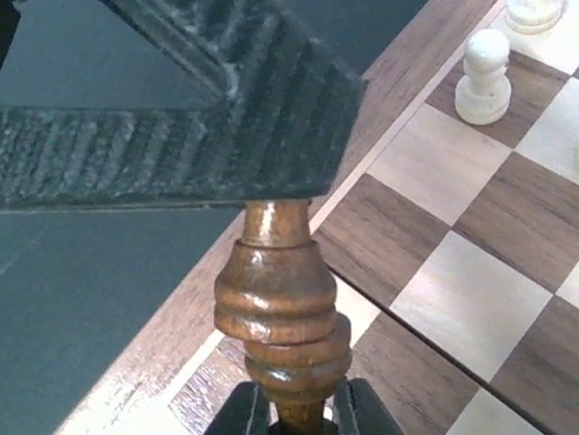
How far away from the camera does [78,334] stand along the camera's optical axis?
0.643 feet

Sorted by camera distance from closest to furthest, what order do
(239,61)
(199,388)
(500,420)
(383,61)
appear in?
1. (239,61)
2. (500,420)
3. (199,388)
4. (383,61)

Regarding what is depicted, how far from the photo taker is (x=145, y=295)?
7.68 inches

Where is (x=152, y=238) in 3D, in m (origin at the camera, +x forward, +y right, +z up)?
(0.204, -0.052, -0.008)

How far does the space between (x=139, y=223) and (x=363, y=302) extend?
10.1cm

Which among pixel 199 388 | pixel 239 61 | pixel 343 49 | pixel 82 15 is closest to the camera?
pixel 239 61

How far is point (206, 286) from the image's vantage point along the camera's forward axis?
16.2 centimetres

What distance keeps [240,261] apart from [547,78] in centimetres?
12.8

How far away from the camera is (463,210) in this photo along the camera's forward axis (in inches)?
5.92

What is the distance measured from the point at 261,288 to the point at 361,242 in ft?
0.28

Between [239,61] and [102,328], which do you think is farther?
[102,328]

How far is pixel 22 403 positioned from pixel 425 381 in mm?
142

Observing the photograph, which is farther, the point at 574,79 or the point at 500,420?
the point at 574,79

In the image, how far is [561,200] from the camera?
145mm

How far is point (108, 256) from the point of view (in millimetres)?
206

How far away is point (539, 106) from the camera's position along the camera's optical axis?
15.7 centimetres

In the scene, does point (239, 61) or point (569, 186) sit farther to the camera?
point (569, 186)

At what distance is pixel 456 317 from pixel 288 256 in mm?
82

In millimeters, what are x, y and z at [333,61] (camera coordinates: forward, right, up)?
(61, 5, 17)

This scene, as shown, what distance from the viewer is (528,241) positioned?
0.14m

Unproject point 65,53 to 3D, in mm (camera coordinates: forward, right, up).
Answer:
(261, -108, 79)

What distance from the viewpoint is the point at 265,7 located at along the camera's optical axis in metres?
0.06

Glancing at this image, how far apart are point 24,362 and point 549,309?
17.6 centimetres
